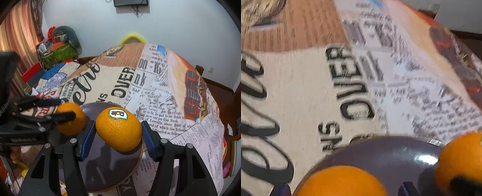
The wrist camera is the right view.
how far away is the surface at (x=324, y=139) from the surface at (x=468, y=166)
A: 5.6 in
B: 3.1 in
C: 1.7 in
Answer: A
how far away is the surface at (x=419, y=132) from the surface at (x=364, y=119)
A: 2.6 in
B: 4.0 in
C: 1.7 in
D: 1.1 in
Answer: A
how far away is the surface at (x=370, y=72) from the surface at (x=369, y=23)
A: 5.0 in
B: 7.2 in
Answer: A
How far is the surface at (x=419, y=132) from me, looking through this camera?
A: 9.6 in
B: 18.9 in
Answer: A
depth from camera for the surface at (x=364, y=119)
A: 14.5 in
B: 9.5 in
C: 22.1 in
D: 6.2 in
Answer: B
is the surface at (x=370, y=72) closer than 30 in to the camera
A: No
B: Yes
Answer: B
Would you say the surface at (x=468, y=166) sits under 9.8 in away from the camera?
A: Yes
B: No
Answer: A
